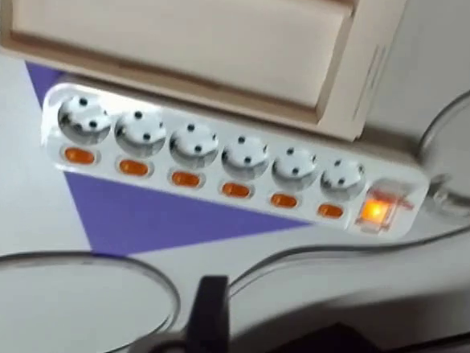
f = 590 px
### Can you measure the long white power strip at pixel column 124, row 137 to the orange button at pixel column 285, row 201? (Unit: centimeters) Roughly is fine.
Approx. 14 cm.

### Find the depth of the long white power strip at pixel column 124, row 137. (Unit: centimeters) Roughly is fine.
Approx. 47 cm.

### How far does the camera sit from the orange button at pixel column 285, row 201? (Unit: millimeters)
Approx. 497 mm.

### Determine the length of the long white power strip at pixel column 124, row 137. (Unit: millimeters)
Approx. 312 mm.

